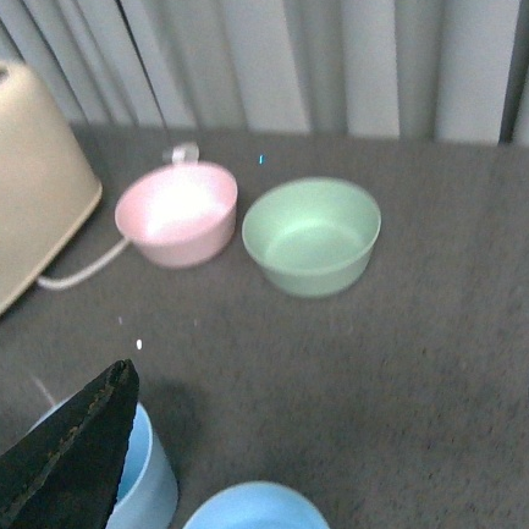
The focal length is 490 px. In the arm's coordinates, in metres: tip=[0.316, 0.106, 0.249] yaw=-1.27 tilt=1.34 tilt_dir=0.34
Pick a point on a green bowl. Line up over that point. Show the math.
Green bowl: pixel (310, 231)
Spot straight below the gripper: below the picture
Error right in the picture ≈ -0.014 m
Error up in the picture ≈ 0.299 m
Picture right, in the arm's axes = (cos(yaw), sin(yaw)) = (cos(-1.27), sin(-1.27)) = (0.296, -0.955)
Picture up, in the arm's axes = (-sin(yaw), cos(yaw)) = (0.955, 0.296)
Move = error right × picture right + error up × picture up = -0.014 × (0.296, -0.955) + 0.299 × (0.955, 0.296) = (0.281, 0.102) m
New position = tip + move = (0.316, 0.106) + (0.281, 0.102) = (0.597, 0.208) m
Distance to move = √(0.281² + 0.102²) = 0.299 m
Lined up already (within 0.02 m)? 0.299 ≥ 0.02, so no
